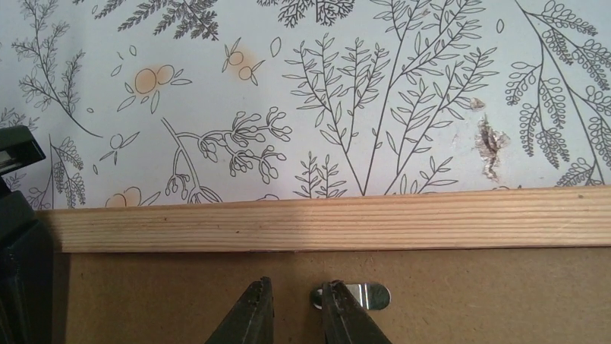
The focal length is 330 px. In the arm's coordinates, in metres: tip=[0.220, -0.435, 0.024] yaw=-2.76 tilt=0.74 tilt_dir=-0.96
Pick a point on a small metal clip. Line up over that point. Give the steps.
Small metal clip: at (370, 295)
Spot straight below the gripper: (302, 298)
Error right in the image ≈ 0.020 m
Error up in the image ≈ 0.002 m
Image right, in the arm's axes = (cos(yaw), sin(yaw)) = (cos(-2.76), sin(-2.76)) = (-0.928, -0.372)
Image up, in the arm's axes = (-sin(yaw), cos(yaw)) = (0.372, -0.928)
Move = error right * image right + error up * image up = 0.020 * (-0.928, -0.372) + 0.002 * (0.372, -0.928) = (-0.018, -0.009) m
Target = tip + move = (0.220, -0.435) + (-0.018, -0.009) = (0.202, -0.444) m
Length of the move = sqrt((-0.018)^2 + (-0.009)^2) = 0.02012 m
Lined up already (within 0.02 m)? 0.02012 >= 0.02, so no
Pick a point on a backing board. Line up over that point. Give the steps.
Backing board: at (157, 304)
Spot straight below the gripper: (302, 298)
Error right in the image ≈ -0.052 m
Error up in the image ≈ -0.003 m
Image right, in the arm's axes = (cos(yaw), sin(yaw)) = (cos(-2.76), sin(-2.76)) = (-0.928, -0.372)
Image up, in the arm's axes = (-sin(yaw), cos(yaw)) = (0.372, -0.928)
Move = error right * image right + error up * image up = -0.052 * (-0.928, -0.372) + (-0.003) * (0.372, -0.928) = (0.047, 0.022) m
Target = tip + move = (0.220, -0.435) + (0.047, 0.022) = (0.267, -0.413) m
Length of the move = sqrt(0.047^2 + 0.022^2) = 0.052 m
Lined up already (within 0.02 m)? 0.052 >= 0.02, so no
